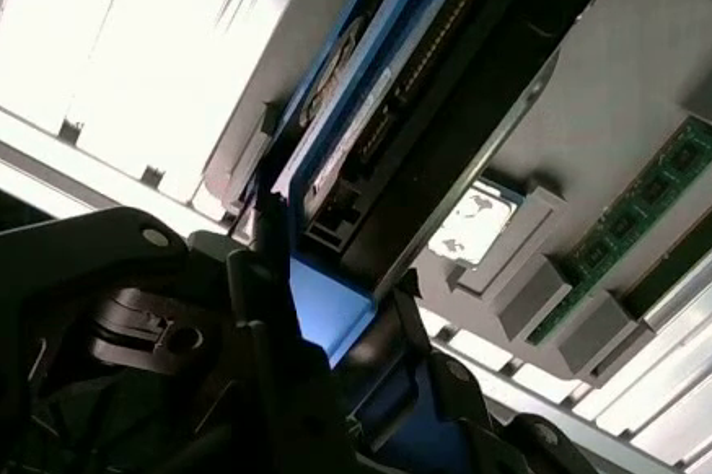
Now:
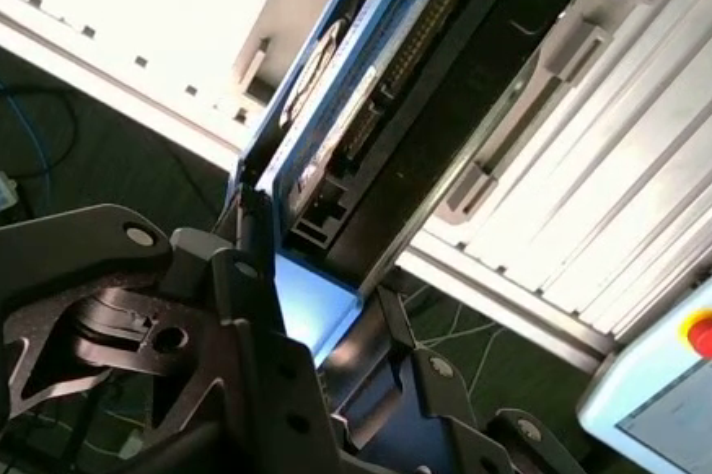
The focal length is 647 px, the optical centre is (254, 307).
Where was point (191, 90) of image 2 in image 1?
[152, 174]
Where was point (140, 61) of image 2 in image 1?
[71, 134]
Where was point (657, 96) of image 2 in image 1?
out of view
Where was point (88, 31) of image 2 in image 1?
out of view
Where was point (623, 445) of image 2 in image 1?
out of view
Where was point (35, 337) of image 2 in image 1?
on the gripper
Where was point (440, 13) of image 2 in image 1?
moved
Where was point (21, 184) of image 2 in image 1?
out of view
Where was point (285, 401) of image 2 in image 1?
on the gripper
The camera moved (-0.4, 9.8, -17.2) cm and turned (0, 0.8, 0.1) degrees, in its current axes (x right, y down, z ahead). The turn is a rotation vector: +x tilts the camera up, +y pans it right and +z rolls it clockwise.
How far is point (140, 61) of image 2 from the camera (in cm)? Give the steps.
Same point in image 1: (71, 134)
Lens distortion: small
With the camera's turn undone = (71, 134) rotated by (0, -0.8, -0.1) degrees = (61, 134)
Parallax in x = 61 - 140 = -79 px
Pixels from centre = 61 - 254 = -193 px
Depth = (focal length * move right - pixels from centre * move ahead) / parallax = (647 * (-0.4) - (-193) * (-17.2)) / (-79) = (-258.8 - 3319.6) / (-79) = -3578.4 / (-79) = 45.3 cm
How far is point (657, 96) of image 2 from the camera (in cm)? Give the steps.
Same point in image 1: out of view, so can't triangulate
Estimated depth ≈ 44.1 cm
